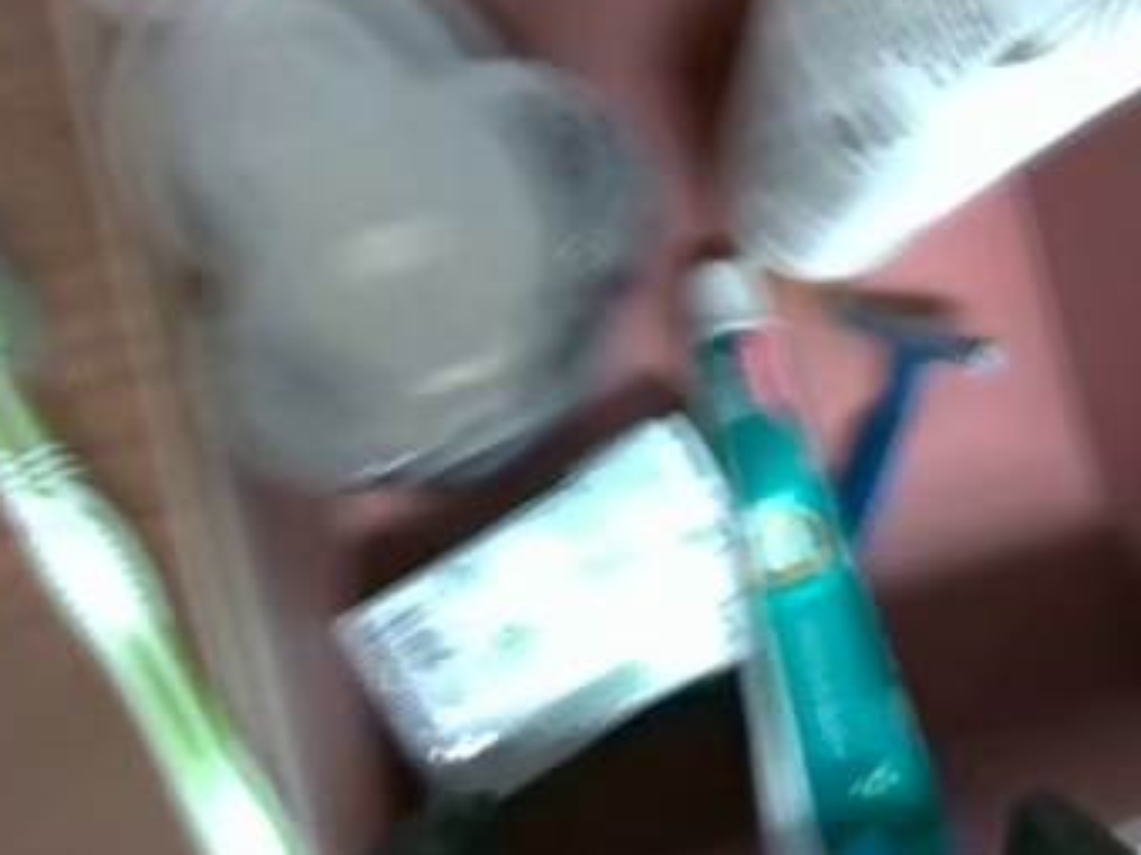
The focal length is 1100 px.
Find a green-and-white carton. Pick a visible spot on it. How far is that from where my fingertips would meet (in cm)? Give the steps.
Where the fingertips would meet: at (711, 847), depth ≈ 9.5 cm
Green-and-white carton: at (553, 634), depth ≈ 24.6 cm
Ahead = object depth - fingertip depth = 24.6 - 9.5 = 15.1 cm
Right of the fingertips ≈ -3.7 cm
Down from the fingertips ≈ 0.5 cm
Total distance = √(ahead² + right² + down²) = √(15.1² + (-3.7)² + 0.5²) = 15.6 cm
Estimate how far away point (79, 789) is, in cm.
25.8
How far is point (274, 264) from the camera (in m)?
0.160
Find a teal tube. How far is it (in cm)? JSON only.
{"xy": [812, 627], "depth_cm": 22.6}
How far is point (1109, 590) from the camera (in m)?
0.284
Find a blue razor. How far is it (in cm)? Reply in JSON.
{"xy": [890, 405], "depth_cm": 28.1}
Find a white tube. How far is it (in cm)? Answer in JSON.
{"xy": [1051, 21], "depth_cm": 12.2}
